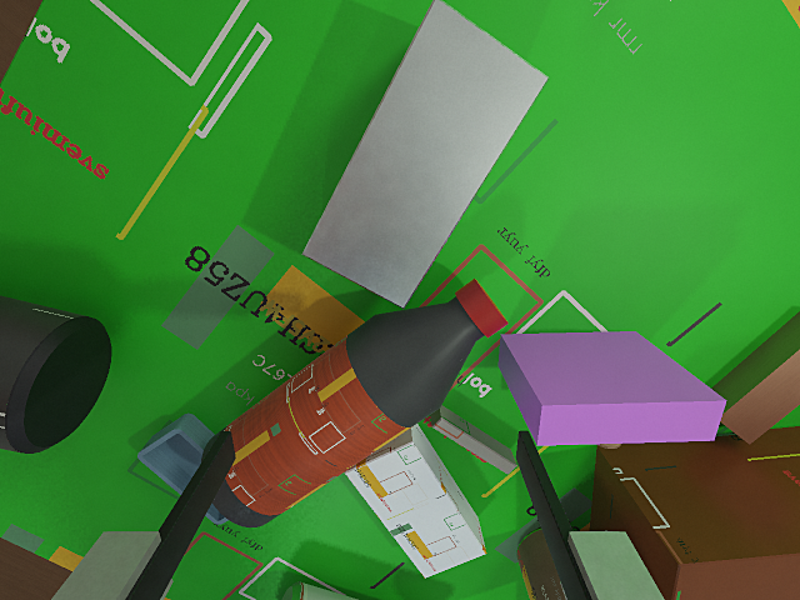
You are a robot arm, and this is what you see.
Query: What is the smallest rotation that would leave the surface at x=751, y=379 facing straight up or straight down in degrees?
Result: 89 degrees
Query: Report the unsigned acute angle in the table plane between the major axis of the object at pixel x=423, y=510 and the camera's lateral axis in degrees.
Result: 61 degrees
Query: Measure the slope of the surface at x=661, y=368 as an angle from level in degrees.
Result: 90 degrees
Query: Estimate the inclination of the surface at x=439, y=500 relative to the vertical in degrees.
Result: 90 degrees
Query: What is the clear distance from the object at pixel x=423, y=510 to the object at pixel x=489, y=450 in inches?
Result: 0.5 inches
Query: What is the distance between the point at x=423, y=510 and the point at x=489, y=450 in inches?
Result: 2.3 inches
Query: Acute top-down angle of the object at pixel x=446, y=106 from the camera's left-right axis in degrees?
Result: 60 degrees
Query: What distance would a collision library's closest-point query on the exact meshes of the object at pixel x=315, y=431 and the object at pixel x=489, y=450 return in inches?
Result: 0.9 inches
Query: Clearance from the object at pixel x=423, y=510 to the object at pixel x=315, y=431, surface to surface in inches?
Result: 0.3 inches
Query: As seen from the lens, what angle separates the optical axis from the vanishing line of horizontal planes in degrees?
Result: 69 degrees
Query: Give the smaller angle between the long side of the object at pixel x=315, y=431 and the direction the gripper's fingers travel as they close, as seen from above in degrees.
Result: 38 degrees
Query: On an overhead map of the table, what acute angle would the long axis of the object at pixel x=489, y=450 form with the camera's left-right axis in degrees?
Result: 37 degrees
